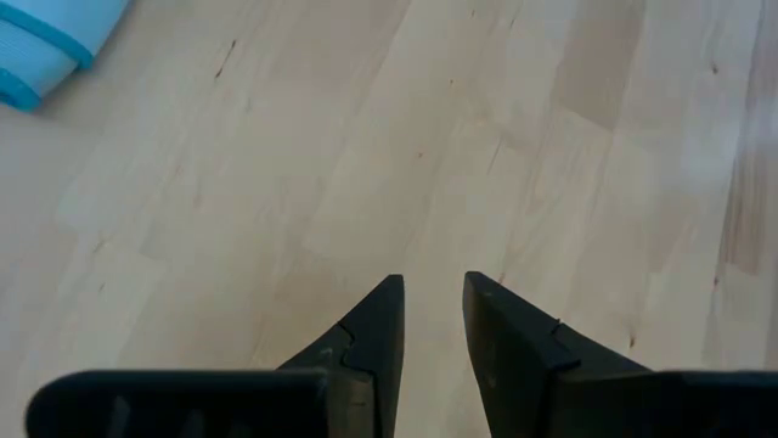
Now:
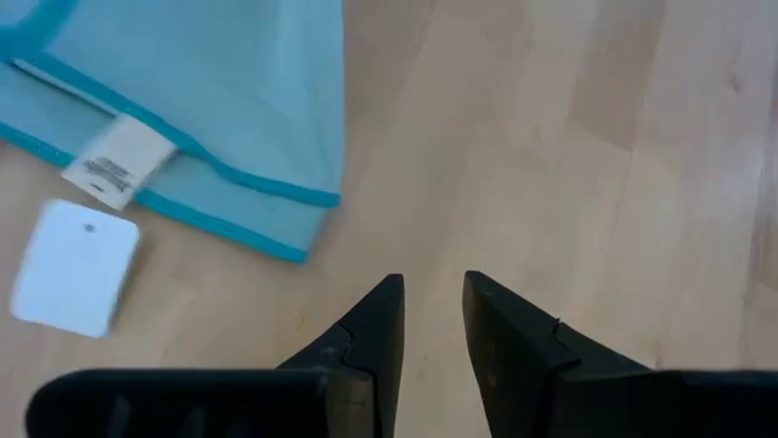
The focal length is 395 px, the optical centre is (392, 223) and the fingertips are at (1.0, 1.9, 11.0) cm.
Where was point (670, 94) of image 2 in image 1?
[651, 77]
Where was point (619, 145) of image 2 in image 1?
[601, 126]
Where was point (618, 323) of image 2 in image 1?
[594, 305]
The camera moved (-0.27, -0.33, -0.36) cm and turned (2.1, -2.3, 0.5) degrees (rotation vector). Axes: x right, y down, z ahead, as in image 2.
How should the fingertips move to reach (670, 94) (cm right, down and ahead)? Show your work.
Same point in image 1: (651, 77)
Lens distortion: small
Corrected for the turn = (651, 77) rotated by (-2.1, 2.3, -0.5) degrees = (669, 87)
Parallax in y = 87 - 94 = -7 px, too small to triangulate
Depth by eye: about 25.5 cm
Right of the camera: about 18.2 cm
Down from the camera: about -8.5 cm
Offset = (right, down, depth) - fingertips = (18.2, -8.5, 25.5) - (1.0, 1.9, 11.0) = (17.2, -10.4, 14.5) cm
Is that point where the fingertips would close? no
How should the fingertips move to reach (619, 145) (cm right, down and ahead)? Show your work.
Same point in image 1: (601, 126)
Lens distortion: small
Corrected for the turn = (601, 126) rotated by (-2.1, 2.3, -0.5) degrees = (619, 137)
Parallax in y = 137 - 145 = -8 px, too small to triangulate
Depth by eye: about 23.6 cm
Right of the camera = (x - centre x) * depth / focal length = (619 - 392) * 23.6 / 395 = 13.6 cm
Down from the camera = (y - centre y) * depth / focal length = (145 - 223) * 23.6 / 395 = -4.7 cm
Offset = (right, down, depth) - fingertips = (13.6, -4.7, 23.6) - (1.0, 1.9, 11.0) = (12.6, -6.6, 12.6) cm
Is that point where the fingertips would close? no
